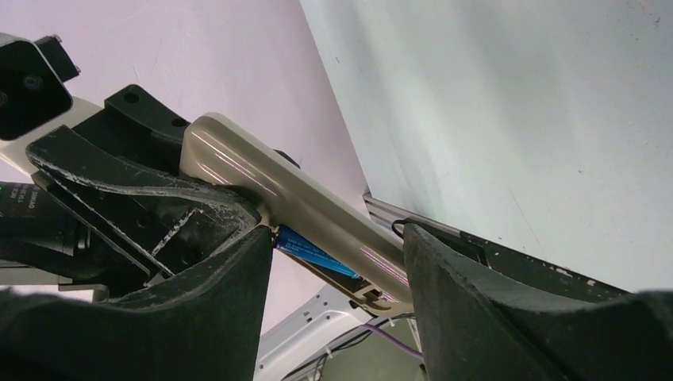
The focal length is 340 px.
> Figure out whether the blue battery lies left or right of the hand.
Left.
